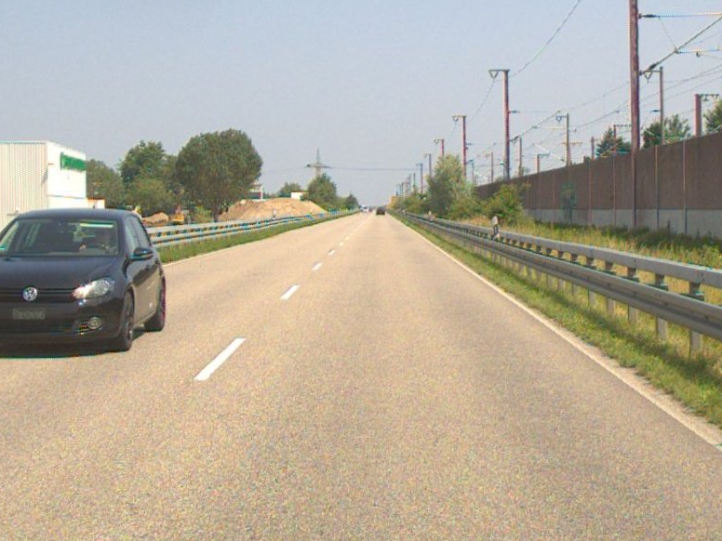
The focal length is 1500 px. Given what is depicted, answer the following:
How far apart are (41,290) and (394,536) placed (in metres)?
10.3

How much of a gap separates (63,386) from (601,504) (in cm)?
628

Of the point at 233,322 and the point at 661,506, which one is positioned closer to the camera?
the point at 661,506

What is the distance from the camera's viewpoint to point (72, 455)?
9404 millimetres

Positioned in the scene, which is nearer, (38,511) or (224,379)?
(38,511)

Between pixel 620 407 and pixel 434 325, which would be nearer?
pixel 620 407

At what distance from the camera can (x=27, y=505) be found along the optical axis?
306 inches

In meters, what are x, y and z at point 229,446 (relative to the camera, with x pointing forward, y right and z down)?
(9.81, -0.85, 1.08)

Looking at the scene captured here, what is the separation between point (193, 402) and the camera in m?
11.8

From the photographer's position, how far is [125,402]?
11.8 meters

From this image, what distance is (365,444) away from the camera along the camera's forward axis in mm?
9824

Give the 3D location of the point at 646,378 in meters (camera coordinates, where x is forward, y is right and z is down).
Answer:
(13.81, 2.63, 0.95)

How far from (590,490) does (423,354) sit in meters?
7.54

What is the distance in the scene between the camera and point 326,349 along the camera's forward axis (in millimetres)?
16205

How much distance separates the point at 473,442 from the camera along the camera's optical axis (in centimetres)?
1006

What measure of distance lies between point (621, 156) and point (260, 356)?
49420mm

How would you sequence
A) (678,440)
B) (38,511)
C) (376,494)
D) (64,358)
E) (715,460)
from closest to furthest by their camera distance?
(38,511)
(376,494)
(715,460)
(678,440)
(64,358)

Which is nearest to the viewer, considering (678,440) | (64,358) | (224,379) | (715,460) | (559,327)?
(715,460)

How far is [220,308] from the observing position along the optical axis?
74.6 feet

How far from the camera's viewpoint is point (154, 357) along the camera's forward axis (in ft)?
50.2

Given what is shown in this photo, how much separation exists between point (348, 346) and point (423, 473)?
7873 mm

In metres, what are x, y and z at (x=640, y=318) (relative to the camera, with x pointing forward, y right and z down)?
(20.33, 3.80, 0.62)

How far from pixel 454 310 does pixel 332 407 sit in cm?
1116
